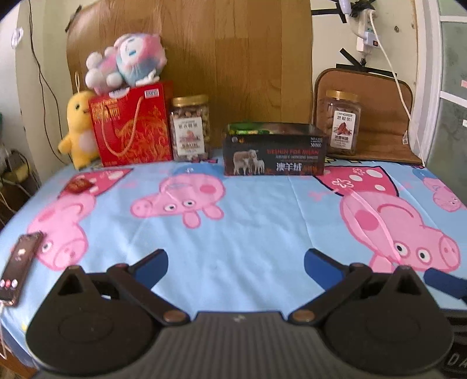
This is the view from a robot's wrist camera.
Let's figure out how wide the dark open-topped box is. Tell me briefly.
About 0.189 m, judging by the image.
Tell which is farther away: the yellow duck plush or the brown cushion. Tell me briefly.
The brown cushion.
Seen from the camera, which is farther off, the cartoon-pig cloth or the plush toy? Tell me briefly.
The plush toy, it's more distant.
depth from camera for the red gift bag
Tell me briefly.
About 0.426 m.
